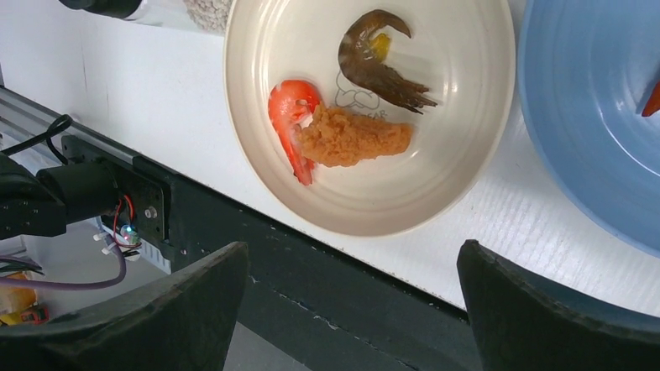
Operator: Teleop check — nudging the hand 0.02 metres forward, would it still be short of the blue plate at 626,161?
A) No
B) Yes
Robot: B
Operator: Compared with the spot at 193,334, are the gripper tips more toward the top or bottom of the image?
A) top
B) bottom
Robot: A
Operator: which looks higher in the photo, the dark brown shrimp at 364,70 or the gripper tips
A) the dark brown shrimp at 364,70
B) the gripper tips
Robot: A
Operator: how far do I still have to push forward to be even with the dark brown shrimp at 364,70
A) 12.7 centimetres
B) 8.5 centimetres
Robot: A
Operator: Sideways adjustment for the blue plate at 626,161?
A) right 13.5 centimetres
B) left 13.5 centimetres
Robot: A
